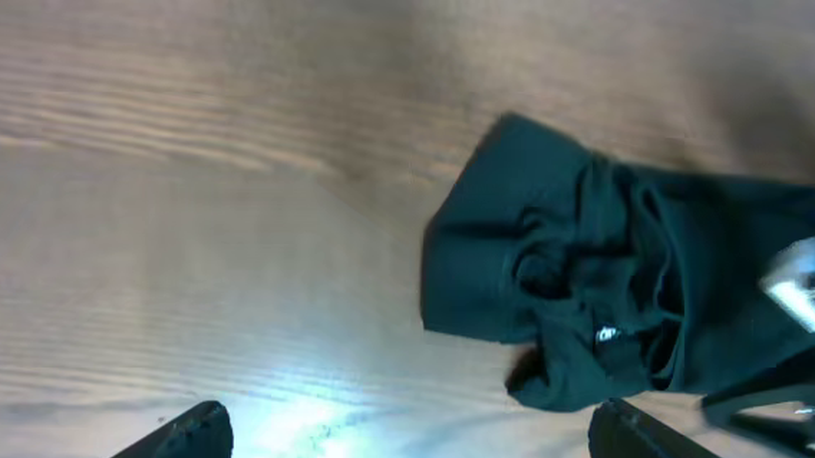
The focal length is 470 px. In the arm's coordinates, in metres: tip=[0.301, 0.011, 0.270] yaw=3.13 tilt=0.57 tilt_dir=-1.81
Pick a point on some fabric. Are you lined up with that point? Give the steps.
Fabric: pixel (596, 256)
Going straight down, the gripper lands at: (358, 334)
Error right in the image: about 0.190 m
Error up in the image: about 0.065 m
Image right, in the arm's axes = (cos(yaw), sin(yaw)) = (cos(3.13), sin(3.13)) = (-1.000, 0.012)
Image up, in the arm's axes = (-sin(yaw), cos(yaw)) = (-0.012, -1.000)
Move = error right * image right + error up * image up = 0.190 * (-1.000, 0.012) + 0.065 * (-0.012, -1.000) = (-0.191, -0.063) m
Goal = tip + move = (0.301, 0.011) + (-0.191, -0.063) = (0.110, -0.052) m
Length of the move = sqrt((-0.191)^2 + (-0.063)^2) = 0.201 m
Lined up (within 0.02 m)? 0.201 >= 0.02, so no
